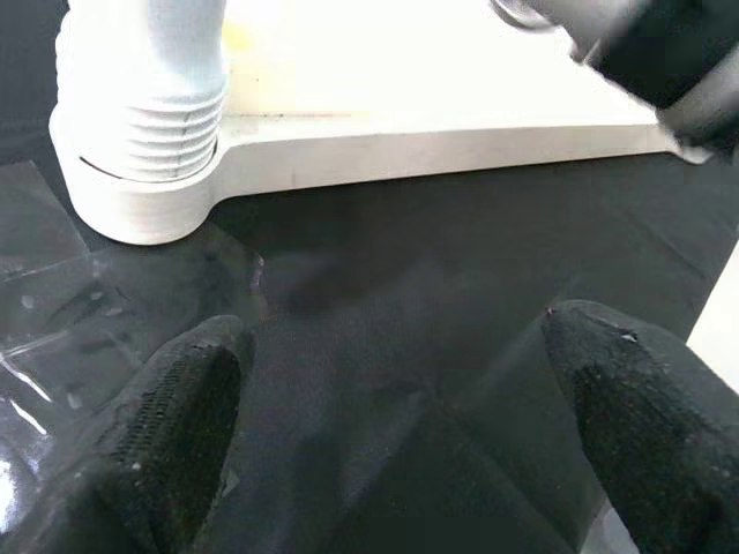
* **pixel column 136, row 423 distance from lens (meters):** 0.065
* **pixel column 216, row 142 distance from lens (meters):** 0.183
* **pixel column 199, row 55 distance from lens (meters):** 0.133
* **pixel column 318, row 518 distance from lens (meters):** 0.151
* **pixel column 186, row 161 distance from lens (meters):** 0.163
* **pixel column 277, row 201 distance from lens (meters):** 0.223
